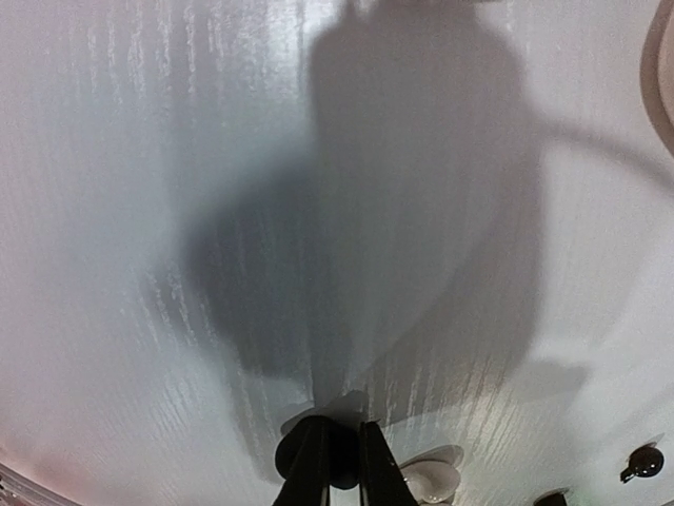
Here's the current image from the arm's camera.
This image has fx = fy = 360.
what is distance of the point at x=94, y=417 to the camera 112 millimeters
Which one is more in the foreground, the point at x=85, y=302 or the point at x=233, y=450? the point at x=85, y=302
If I'm looking through this camera, how far away is the point at x=441, y=257? 69 millimeters
How far away from the viewer does the point at x=341, y=475 sit? 92 millimeters
Please tell me the depth of the point at x=46, y=292 as seen from the camera. 82 millimeters
please estimate depth for the point at x=308, y=221 67 millimeters
Can you measure the point at x=94, y=417 to the point at x=341, y=475? 102 millimeters
